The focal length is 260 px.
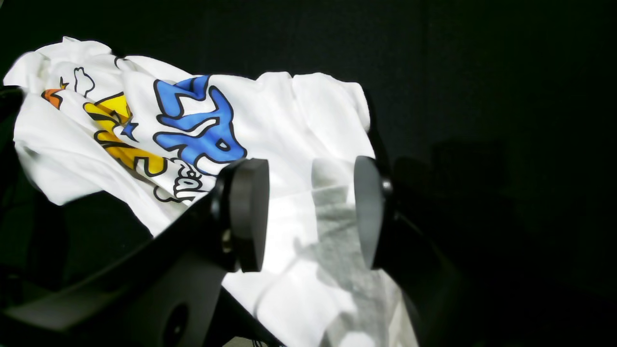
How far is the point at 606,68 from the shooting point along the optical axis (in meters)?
0.171

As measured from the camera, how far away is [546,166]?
0.568 ft

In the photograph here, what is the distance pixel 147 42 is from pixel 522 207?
35.1 centimetres

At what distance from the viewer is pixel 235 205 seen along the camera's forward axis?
3.10 inches

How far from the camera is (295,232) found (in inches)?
7.58

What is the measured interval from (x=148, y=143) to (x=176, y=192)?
2.00 inches

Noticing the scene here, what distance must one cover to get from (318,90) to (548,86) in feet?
0.517

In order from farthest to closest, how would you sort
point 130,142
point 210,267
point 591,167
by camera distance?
point 130,142
point 591,167
point 210,267

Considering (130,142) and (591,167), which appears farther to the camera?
(130,142)

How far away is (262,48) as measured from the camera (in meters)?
0.230

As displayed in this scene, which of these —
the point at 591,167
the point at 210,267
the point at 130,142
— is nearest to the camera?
the point at 210,267

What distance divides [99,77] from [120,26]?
0.211 ft

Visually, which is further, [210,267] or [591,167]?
[591,167]

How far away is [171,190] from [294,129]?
0.117 m

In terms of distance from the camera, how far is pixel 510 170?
7.00 inches

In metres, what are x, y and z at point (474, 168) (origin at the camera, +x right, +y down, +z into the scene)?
(0.114, -0.003, 0.183)

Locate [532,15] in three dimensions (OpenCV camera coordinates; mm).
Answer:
(159, -113, 185)

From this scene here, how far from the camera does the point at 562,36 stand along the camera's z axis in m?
0.179

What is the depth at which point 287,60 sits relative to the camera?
0.224m

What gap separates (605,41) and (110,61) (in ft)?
1.323

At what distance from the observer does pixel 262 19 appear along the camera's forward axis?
0.768ft

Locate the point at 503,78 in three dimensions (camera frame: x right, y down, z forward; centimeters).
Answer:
(13.7, -6.7, 18.5)
